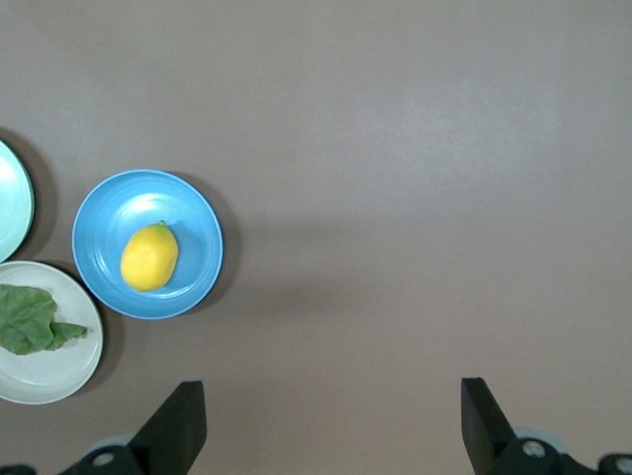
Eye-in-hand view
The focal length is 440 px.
Q: What side-to-side motion aligns the claw with the lemon?
A) 25 cm left B) 25 cm right
A: A
Q: After a 80 cm push forward along its pointing axis, is the end effector still shy of the lemon?
A) No B) Yes
A: A
